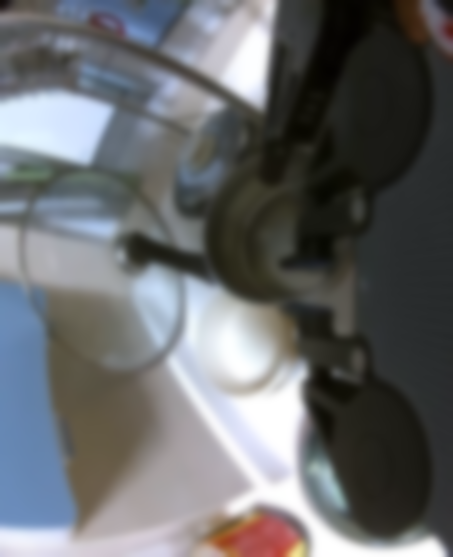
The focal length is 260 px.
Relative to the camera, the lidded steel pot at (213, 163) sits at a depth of 13.3 in.
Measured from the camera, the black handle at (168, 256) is 15.7 in away.
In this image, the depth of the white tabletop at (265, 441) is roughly 12.0 in.
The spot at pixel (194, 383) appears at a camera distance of 14.9 in.
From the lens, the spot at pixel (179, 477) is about 8.9 in away.
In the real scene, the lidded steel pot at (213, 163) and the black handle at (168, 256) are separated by 6.2 in, point to point.
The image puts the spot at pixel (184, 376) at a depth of 15.4 in.
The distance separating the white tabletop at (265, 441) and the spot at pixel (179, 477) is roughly 5.2 in.
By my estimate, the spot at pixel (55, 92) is 16.4 in from the camera.
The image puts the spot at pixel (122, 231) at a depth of 20.9 in.
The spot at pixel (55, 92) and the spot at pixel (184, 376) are 28.7 in apart.
